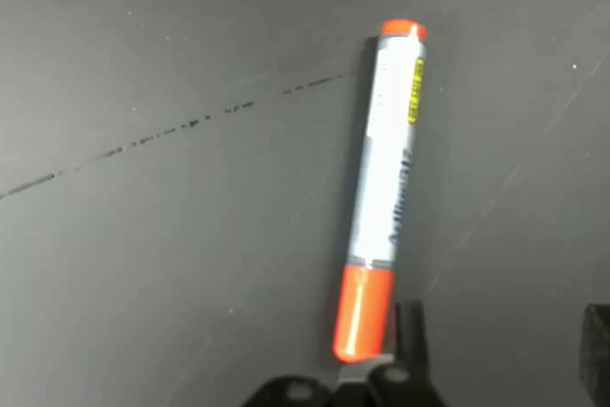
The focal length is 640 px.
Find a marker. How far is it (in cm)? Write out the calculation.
Location: (380, 188)
Opposite edges: (354, 188), (403, 195)
Span in pixels = sqrt((403 - 354)^2 + (195 - 188)^2) = 49 px
Physical span: about 1.8 cm
Depth = focal length * physical span / span in pixels = 640 * 1.8 / 49 = 23.5 cm
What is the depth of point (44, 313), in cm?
22.4
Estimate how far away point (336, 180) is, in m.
0.252
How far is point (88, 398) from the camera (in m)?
0.229
